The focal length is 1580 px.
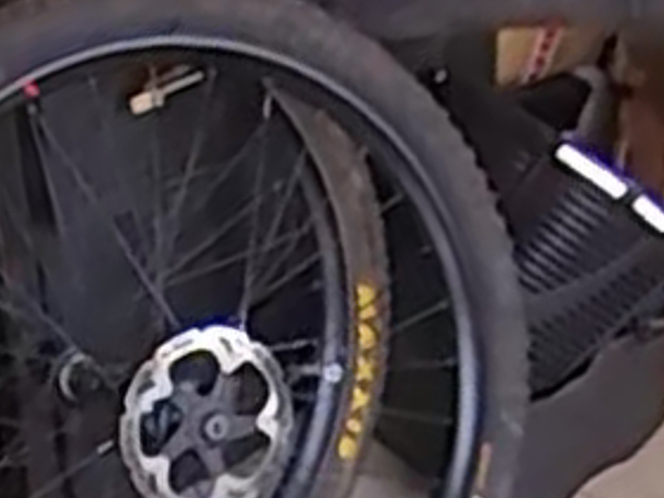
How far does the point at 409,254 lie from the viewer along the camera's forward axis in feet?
4.904

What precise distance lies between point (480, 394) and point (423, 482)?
11.51 inches

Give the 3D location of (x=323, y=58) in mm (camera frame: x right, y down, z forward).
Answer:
(-8, -160, 1339)

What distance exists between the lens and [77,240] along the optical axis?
1.370 metres

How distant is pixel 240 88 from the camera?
4.662 ft

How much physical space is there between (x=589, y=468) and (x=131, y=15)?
31.04 inches

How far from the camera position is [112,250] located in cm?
135.8

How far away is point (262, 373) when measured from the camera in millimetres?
1287

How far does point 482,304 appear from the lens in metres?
1.453

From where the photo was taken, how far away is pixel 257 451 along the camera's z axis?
1306 millimetres

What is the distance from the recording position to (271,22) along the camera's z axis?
1293 millimetres

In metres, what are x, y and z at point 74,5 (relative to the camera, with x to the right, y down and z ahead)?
(-0.197, -0.186, 1.204)

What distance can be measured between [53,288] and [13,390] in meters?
0.116

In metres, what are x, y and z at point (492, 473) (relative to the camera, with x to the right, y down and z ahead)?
(0.146, 0.205, 1.462)

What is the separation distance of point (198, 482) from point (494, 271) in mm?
352

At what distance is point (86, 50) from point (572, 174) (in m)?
0.533

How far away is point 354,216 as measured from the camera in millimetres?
1495

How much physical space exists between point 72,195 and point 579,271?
0.525 metres
